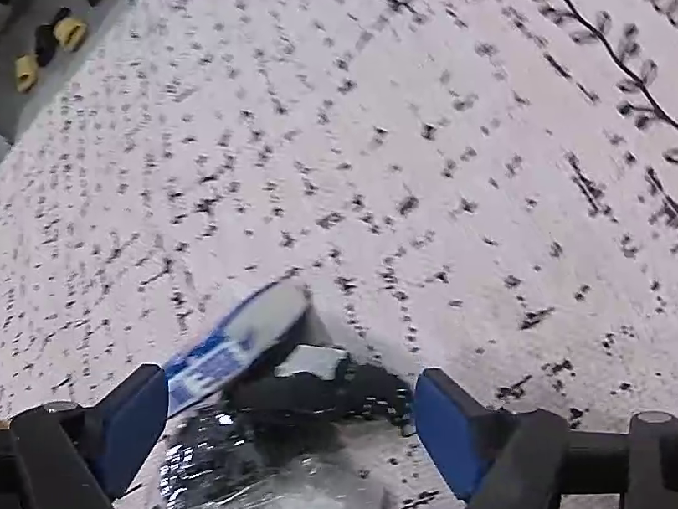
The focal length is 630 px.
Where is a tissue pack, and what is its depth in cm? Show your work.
Position in the image: (238, 346)
Endpoints: (217, 322), (249, 373)
Size in pixels = sqrt((249 - 217)^2 + (373 - 322)^2) = 60 px
Physical size: about 2.3 cm
Depth = focal length * physical size / size in pixels = 630 * 2.3 / 60 = 24.1 cm
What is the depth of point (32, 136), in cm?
60.0
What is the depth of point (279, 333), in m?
0.246
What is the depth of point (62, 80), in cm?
187.7
